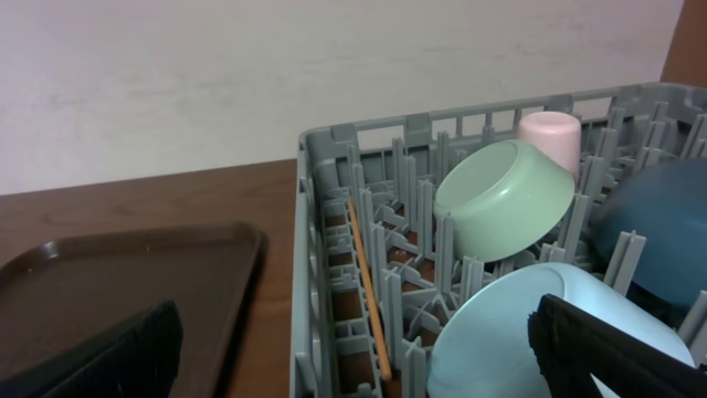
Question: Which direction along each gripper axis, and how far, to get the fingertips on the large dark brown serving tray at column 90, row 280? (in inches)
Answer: left 11.8 inches, down 7.2 inches and forward 10.1 inches

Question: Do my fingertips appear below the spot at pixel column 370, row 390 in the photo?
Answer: no

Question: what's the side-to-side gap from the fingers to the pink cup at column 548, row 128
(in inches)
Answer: right 7.6 inches

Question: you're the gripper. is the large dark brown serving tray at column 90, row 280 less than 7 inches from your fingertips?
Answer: no

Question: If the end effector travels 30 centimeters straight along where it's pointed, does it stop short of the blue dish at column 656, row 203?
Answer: no

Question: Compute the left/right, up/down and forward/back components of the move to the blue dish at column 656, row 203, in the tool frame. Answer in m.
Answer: right 0.211 meters, down 0.035 meters and forward 0.152 meters

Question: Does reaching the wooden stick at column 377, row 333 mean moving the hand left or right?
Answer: right

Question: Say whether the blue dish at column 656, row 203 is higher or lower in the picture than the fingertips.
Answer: higher

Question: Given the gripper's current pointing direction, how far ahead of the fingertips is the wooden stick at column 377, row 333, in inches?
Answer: 5.2 inches

